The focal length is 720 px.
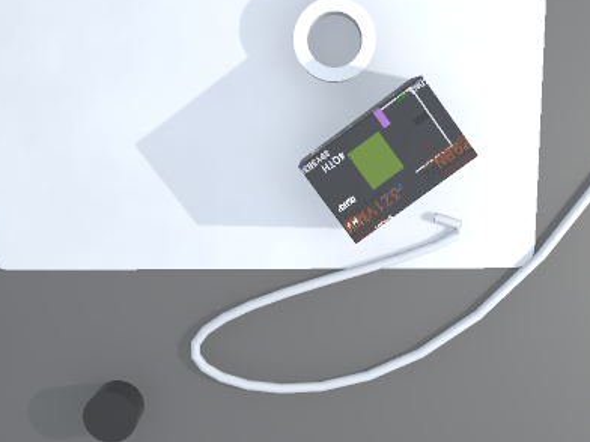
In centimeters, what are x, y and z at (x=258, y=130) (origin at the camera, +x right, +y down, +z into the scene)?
(-2.3, -5.6, 44.9)

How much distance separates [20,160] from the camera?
0.457 metres

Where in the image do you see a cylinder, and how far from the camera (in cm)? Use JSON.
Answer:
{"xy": [113, 411], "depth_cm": 46.0}

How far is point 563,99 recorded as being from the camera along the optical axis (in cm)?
43.9

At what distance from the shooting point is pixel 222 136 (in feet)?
1.477

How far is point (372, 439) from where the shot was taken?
478 millimetres

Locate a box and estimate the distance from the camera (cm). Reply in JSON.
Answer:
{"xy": [387, 158], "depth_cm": 39.5}

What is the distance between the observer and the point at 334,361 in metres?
0.471

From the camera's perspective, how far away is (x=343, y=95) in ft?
1.455

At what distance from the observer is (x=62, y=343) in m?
0.476

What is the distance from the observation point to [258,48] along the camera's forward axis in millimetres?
441

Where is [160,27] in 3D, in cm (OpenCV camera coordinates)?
(-8.1, -11.7, 44.2)
